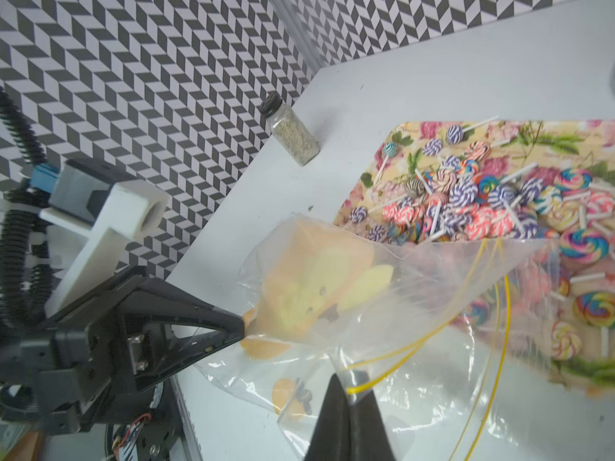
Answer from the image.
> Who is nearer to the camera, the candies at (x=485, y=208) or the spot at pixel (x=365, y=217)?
The closer one is the candies at (x=485, y=208).
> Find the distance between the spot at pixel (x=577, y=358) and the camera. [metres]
0.154 metres from the camera.
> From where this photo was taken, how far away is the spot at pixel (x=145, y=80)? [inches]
It's roughly 22.9 inches from the lens.
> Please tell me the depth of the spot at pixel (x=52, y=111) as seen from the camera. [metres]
The depth is 0.514 metres.
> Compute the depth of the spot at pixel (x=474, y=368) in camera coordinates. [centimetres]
About 18.9 centimetres from the camera.
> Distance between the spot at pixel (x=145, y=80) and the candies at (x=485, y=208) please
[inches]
approx 26.5 inches
